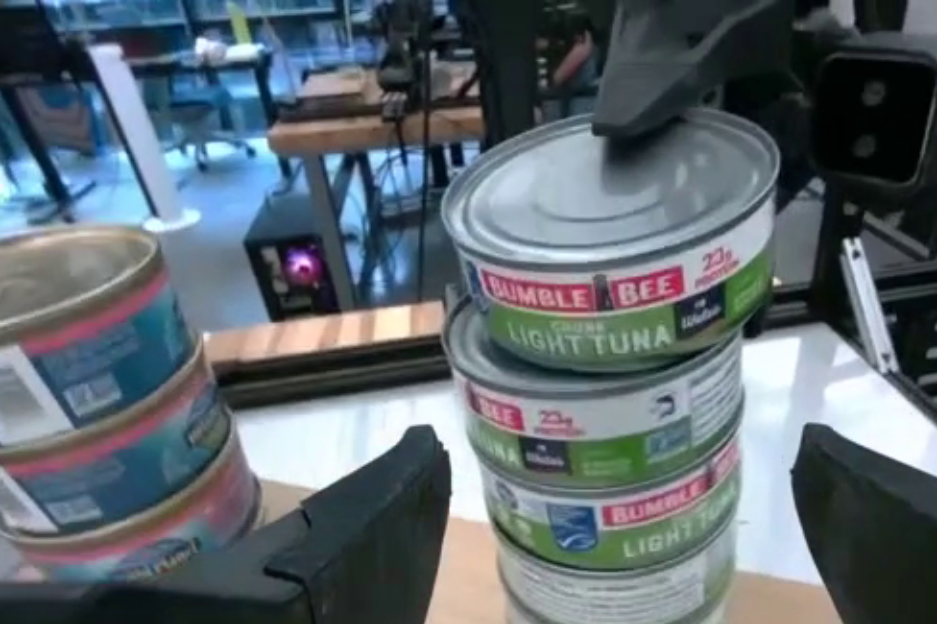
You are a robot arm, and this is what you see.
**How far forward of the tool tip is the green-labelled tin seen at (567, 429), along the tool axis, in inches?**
around 1.6 in

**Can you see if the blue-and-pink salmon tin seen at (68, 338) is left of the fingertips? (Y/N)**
Y

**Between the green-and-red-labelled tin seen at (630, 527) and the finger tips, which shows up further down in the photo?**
the green-and-red-labelled tin seen at (630, 527)

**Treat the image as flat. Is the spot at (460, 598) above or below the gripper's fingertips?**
below

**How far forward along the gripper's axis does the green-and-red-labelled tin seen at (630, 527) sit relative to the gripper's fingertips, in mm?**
around 45 mm

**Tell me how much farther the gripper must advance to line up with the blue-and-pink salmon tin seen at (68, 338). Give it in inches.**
around 3.0 in

